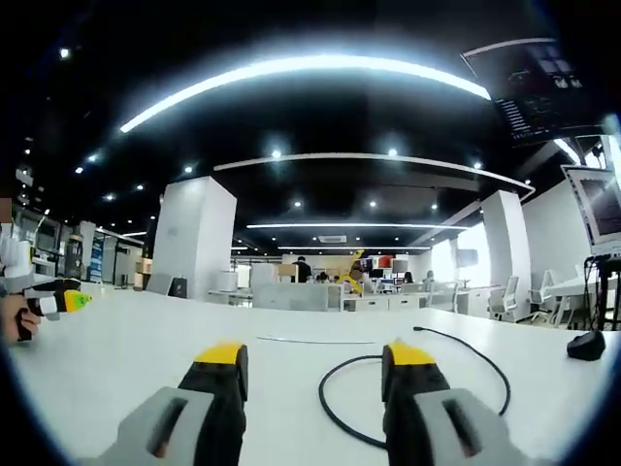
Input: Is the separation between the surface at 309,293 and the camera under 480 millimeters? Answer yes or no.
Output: no
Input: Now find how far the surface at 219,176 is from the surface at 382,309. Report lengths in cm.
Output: 348.8 centimeters
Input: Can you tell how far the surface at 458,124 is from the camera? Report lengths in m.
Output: 1.922 meters
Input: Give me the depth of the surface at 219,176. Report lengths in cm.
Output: 339.6 centimeters
